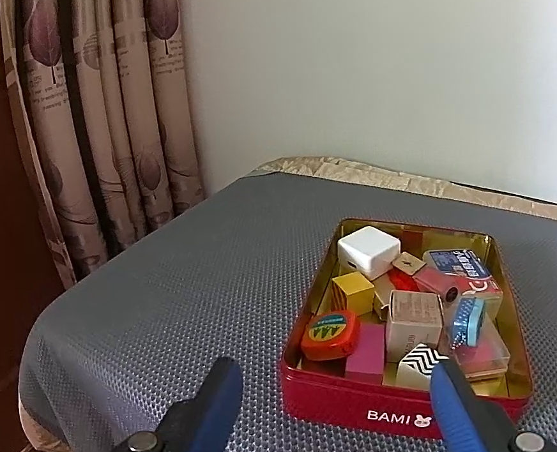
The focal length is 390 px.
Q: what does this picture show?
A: a red tin full of small boxes, blocks and other bits sits on a grey textured surface, with a gripper's fingers at the bottom edge.
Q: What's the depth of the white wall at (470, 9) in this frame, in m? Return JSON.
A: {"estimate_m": 0.528}
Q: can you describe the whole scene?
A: an open tin holding a jumble of small colourful items rests on a grey textured cover. a patterned curtain hangs on the left and a plain pale wall is behind. two dark and blue gripper fingers poke in from the bottom.
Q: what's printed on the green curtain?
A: the curtain is actually a pinkish-beige colour, and it has dark leaf or tree shapes and some writing on it.
